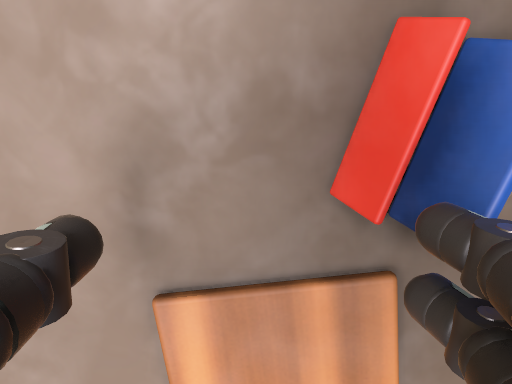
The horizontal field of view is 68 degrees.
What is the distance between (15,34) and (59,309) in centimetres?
14.1

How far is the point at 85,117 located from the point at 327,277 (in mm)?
156

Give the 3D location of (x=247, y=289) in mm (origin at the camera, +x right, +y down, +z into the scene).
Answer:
(-5, 55, 215)

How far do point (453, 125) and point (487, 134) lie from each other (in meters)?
0.017

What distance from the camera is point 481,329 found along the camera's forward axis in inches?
4.75

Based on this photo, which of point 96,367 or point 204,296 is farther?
point 96,367

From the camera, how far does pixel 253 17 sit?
0.183 metres

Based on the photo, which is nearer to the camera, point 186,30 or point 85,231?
point 85,231

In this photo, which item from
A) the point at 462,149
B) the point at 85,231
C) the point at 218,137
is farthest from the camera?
the point at 218,137

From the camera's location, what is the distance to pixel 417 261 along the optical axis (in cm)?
21.8

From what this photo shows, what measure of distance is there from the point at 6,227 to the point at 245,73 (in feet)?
0.516

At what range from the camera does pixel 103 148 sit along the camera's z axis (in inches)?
7.90

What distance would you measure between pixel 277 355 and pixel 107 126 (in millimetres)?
160

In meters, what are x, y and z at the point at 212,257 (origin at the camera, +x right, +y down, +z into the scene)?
(-0.025, 0.037, 0.218)

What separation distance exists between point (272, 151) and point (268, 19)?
6.4 cm

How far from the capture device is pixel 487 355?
11.2cm

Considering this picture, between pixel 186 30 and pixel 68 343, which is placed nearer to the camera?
pixel 186 30

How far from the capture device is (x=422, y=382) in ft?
0.794

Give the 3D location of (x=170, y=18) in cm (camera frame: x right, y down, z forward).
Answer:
(-4.1, -8.3, 18.3)

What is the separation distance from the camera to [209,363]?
0.226 m

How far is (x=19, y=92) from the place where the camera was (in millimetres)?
193

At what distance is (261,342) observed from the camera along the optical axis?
0.729 feet

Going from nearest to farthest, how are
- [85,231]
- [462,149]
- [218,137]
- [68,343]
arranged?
[85,231]
[462,149]
[218,137]
[68,343]
